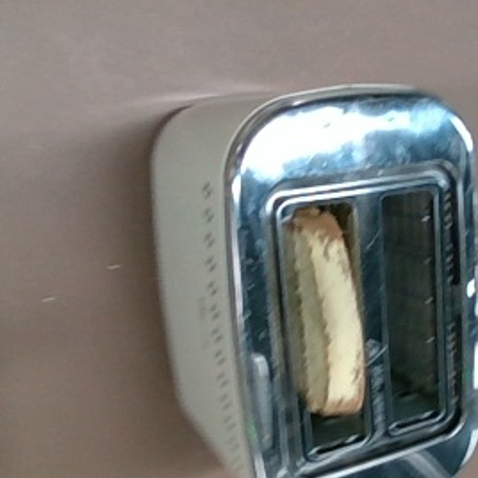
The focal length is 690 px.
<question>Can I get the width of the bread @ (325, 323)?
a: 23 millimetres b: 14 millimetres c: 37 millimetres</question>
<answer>c: 37 millimetres</answer>
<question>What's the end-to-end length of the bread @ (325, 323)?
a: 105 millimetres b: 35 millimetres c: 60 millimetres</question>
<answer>a: 105 millimetres</answer>
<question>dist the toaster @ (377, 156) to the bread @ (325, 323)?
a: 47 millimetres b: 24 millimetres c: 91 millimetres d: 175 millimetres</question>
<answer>c: 91 millimetres</answer>
